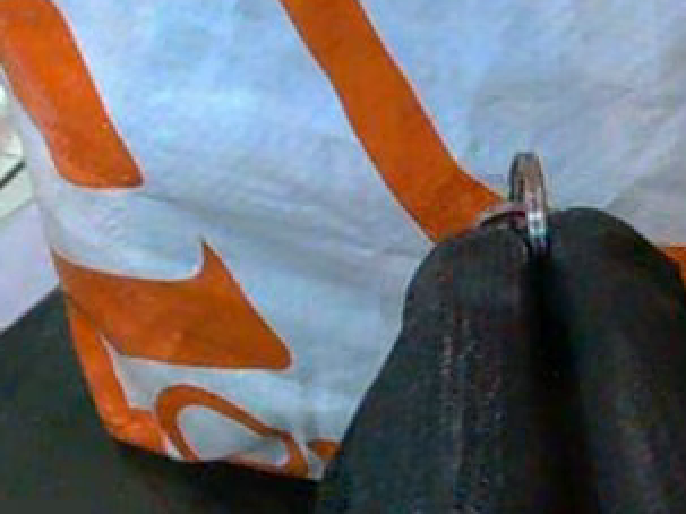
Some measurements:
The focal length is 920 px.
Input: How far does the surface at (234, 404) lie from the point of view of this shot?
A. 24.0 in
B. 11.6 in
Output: B
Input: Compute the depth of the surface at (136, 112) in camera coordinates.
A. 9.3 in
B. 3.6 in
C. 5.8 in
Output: A
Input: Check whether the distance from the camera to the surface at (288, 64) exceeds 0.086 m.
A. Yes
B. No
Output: A
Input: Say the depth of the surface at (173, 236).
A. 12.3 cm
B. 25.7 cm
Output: B
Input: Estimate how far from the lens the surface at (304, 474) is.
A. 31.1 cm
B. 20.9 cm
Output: A
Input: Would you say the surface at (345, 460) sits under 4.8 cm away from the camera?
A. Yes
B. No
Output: B
